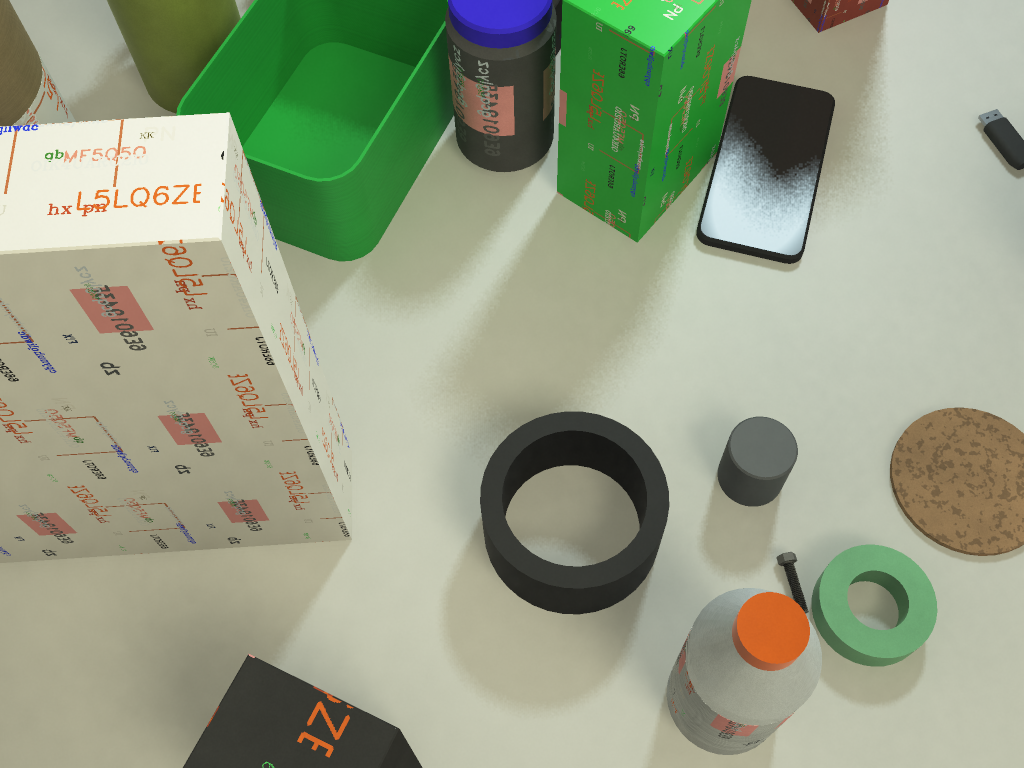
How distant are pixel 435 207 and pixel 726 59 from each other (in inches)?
8.09

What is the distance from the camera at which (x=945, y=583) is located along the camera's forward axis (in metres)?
0.612

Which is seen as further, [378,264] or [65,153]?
[378,264]

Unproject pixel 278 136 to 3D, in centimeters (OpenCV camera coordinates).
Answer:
(-15.7, -16.7, 75.7)

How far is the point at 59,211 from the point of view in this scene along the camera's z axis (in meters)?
0.371

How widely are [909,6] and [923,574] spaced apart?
43.2 centimetres

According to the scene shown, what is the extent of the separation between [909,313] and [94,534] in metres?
0.491

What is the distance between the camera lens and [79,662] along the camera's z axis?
60.0 centimetres

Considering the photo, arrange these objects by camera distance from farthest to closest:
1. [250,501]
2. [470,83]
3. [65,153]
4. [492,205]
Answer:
1. [492,205]
2. [470,83]
3. [250,501]
4. [65,153]

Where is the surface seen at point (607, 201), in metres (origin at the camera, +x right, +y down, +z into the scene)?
(0.060, -0.114, 0.702)

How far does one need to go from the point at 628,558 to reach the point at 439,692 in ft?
0.405

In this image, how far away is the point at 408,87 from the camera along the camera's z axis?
0.673 m

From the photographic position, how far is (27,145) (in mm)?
384

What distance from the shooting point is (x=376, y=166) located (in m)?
0.671

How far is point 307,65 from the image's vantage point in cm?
78.5

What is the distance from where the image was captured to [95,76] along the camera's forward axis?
2.585 ft

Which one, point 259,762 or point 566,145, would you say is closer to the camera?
point 259,762

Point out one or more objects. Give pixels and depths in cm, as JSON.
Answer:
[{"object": "bolt", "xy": [792, 578], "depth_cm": 60.8}]
